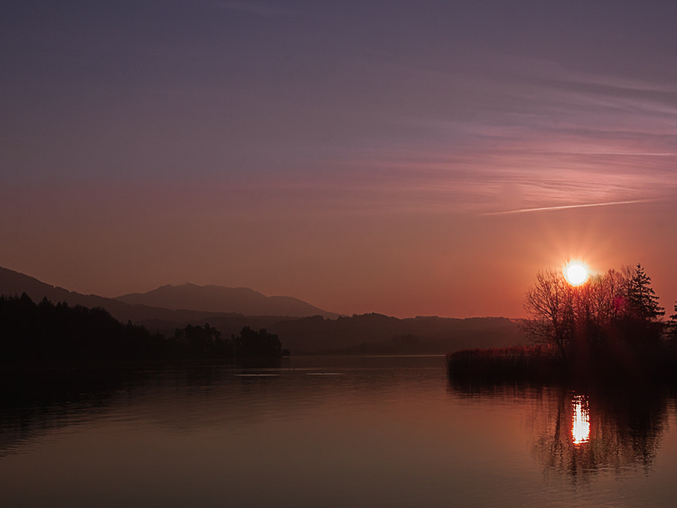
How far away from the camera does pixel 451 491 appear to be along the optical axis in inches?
802

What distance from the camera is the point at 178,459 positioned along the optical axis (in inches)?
1005

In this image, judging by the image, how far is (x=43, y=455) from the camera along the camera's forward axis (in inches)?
1045

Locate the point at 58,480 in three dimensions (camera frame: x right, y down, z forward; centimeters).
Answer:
(-804, 649, 2221)

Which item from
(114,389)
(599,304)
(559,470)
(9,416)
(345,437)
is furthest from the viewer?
(599,304)

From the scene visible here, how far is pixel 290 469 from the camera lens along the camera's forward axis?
937 inches

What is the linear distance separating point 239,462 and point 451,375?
5251 cm

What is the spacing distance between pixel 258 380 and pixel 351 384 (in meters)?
12.1

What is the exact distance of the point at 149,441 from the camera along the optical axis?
29767 mm

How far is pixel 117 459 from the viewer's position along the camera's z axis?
1008 inches

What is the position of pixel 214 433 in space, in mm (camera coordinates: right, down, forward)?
(-5160, 7479, 32345)

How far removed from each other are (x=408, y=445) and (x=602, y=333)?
5154cm

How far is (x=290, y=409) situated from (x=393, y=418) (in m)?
6.83

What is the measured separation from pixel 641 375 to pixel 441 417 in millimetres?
34777

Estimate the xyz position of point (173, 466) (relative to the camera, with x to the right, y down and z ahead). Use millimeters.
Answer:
(-5188, 6665, 24361)

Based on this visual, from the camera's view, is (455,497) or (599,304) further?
(599,304)

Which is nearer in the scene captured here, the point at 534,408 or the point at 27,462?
the point at 27,462

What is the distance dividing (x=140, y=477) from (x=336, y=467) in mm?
5884

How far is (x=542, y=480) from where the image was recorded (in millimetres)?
21413

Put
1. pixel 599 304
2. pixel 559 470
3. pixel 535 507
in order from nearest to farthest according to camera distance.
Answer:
1. pixel 535 507
2. pixel 559 470
3. pixel 599 304

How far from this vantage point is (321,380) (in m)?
77.8

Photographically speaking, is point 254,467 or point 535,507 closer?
point 535,507

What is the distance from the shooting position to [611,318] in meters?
77.2
